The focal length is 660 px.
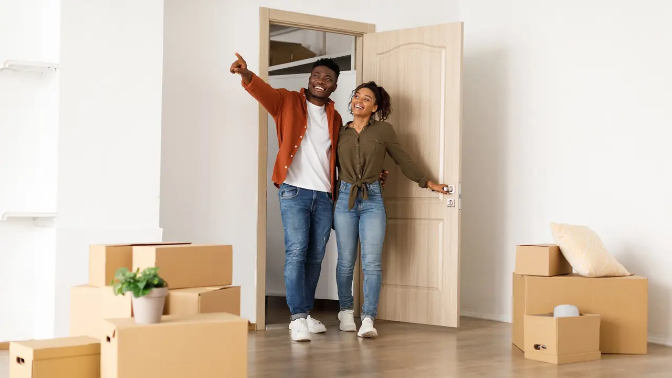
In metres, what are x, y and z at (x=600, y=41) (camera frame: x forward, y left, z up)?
(3.80, -1.53, 0.85)

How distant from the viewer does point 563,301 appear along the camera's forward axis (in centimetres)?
321

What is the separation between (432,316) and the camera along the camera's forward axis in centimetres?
396

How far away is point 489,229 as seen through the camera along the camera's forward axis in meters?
4.39

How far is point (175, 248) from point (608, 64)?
2.73m

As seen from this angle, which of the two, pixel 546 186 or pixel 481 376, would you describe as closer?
pixel 481 376

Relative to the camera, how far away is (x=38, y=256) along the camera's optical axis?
323 cm

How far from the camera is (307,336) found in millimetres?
3414

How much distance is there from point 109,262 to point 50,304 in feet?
3.26

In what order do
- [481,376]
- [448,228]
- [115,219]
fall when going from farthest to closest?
1. [448,228]
2. [115,219]
3. [481,376]

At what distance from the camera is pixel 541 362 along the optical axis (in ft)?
9.75

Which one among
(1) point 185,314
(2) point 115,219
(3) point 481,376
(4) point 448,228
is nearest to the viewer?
(1) point 185,314

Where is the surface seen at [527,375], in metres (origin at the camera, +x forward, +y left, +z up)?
(2.72, -0.79, -0.77)

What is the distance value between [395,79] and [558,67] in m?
0.99

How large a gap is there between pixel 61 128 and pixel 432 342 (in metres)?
2.12

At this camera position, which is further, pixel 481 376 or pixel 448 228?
pixel 448 228

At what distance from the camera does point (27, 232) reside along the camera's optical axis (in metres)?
3.23

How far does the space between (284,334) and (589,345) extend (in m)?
1.58

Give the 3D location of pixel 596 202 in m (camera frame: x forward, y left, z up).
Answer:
(3.79, -1.50, -0.08)

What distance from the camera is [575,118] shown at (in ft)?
12.9

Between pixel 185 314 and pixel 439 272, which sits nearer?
pixel 185 314

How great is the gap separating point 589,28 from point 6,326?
140 inches

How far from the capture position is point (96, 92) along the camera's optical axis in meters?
3.16
